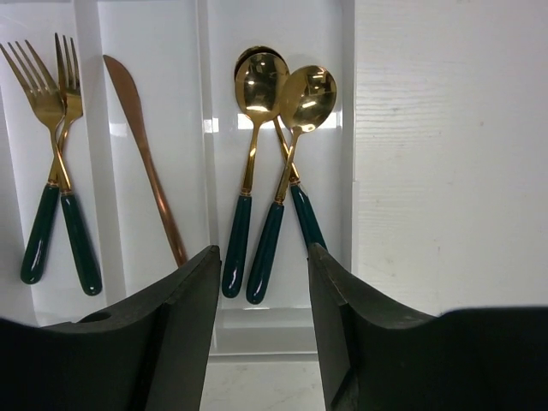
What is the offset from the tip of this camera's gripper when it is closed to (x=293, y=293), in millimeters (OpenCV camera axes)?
(20, 51, 131)

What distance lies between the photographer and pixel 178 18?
0.801 ft

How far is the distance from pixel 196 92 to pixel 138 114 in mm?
47

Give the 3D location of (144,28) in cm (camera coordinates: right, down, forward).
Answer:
(-9.6, -13.1, 24.5)

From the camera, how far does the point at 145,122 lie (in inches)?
10.10

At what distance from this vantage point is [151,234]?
271mm

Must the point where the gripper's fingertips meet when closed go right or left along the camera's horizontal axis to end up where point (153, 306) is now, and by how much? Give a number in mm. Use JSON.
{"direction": "left", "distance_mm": 24}

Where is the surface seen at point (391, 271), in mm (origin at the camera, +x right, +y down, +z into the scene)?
(97, 53, 282)

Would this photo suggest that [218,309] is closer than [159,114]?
No

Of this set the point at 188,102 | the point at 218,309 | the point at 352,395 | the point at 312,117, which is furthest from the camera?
the point at 218,309

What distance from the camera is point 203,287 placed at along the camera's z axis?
114 mm

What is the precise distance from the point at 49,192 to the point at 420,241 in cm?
29.7

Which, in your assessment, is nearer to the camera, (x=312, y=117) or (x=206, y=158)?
(x=312, y=117)

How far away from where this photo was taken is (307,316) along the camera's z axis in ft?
0.932

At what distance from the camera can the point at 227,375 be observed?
0.297 metres

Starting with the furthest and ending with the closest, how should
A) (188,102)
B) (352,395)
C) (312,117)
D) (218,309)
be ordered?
(218,309) → (188,102) → (312,117) → (352,395)

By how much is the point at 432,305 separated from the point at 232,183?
0.198m

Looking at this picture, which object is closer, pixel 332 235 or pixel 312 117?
pixel 312 117

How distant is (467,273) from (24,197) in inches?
14.43

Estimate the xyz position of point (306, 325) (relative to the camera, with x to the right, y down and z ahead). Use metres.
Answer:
(0.026, 0.099, 0.285)

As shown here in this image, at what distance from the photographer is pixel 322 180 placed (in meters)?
0.264

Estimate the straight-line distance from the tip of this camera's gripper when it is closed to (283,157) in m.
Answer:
0.126

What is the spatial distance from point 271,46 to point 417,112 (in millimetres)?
122

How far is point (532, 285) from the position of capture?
285 millimetres

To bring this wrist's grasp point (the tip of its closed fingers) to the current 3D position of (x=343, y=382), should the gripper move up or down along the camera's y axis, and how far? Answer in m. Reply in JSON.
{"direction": "down", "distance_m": 0.021}

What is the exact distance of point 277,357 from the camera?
0.251 metres

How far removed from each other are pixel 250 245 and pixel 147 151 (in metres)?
0.107
